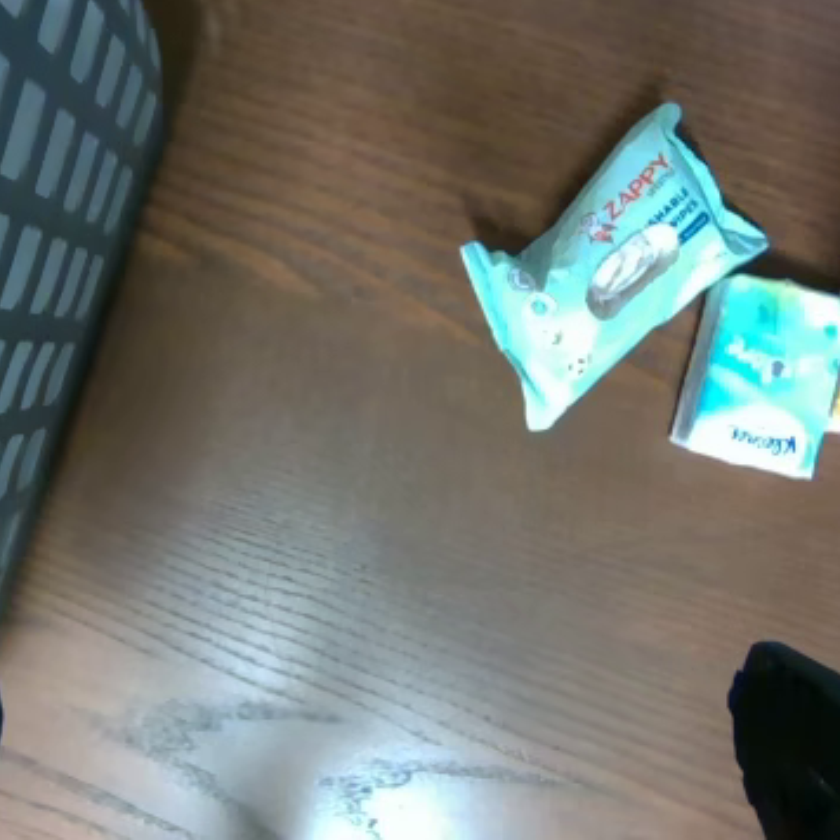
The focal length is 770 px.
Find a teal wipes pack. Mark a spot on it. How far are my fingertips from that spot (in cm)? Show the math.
Where the fingertips would meet: at (351, 688), depth: about 9.5 cm
Teal wipes pack: at (647, 239), depth: about 29.6 cm
Forward = object depth - fingertip depth = 29.6 - 9.5 = 20.1 cm
Right of the fingertips: about 11.3 cm
Down from the fingertips: about -10.3 cm
Straight-line distance = sqrt(forward^2 + right^2 + down^2) = sqrt(20.1^2 + 11.3^2 + (-10.3)^2) = 25.3 cm
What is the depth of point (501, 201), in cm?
33.7
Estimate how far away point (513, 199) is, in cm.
33.7
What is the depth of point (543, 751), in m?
0.344
